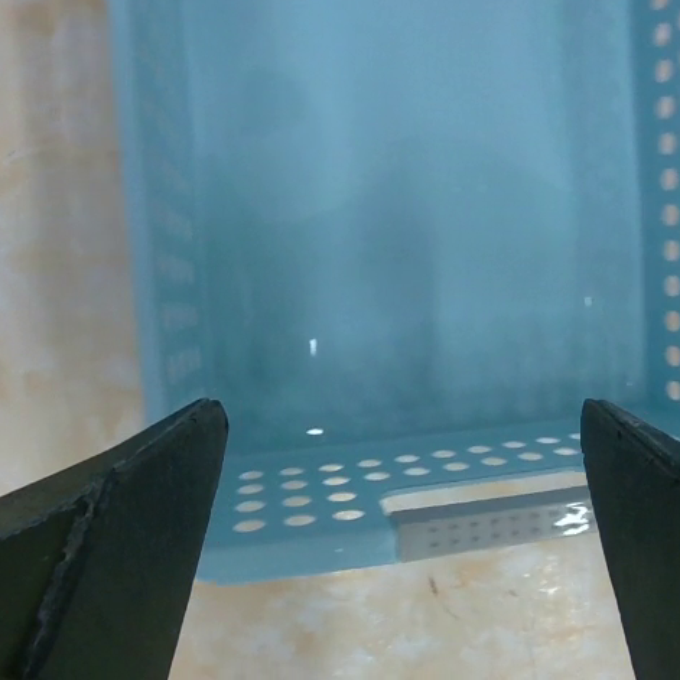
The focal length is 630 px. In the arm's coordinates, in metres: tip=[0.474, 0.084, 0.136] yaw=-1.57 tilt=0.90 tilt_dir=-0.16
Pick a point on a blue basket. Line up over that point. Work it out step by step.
Blue basket: at (468, 211)
Going straight down, the gripper lands at: (348, 385)
Error right in the picture: about 0.050 m
Error up in the picture: about 0.073 m
Picture right, in the arm's axes = (cos(yaw), sin(yaw)) = (cos(-1.57), sin(-1.57)) = (0.001, -1.000)
Picture up, in the arm's axes = (-sin(yaw), cos(yaw)) = (1.000, 0.001)
Move = error right * picture right + error up * picture up = 0.050 * (0.001, -1.000) + 0.073 * (1.000, 0.001) = (0.073, -0.050) m
Target = tip + move = (0.474, 0.084) + (0.073, -0.050) = (0.547, 0.034) m
Length of the move = sqrt(0.073^2 + (-0.050)^2) = 0.088 m
Lined up already (within 0.02 m)? 0.088 >= 0.02, so no
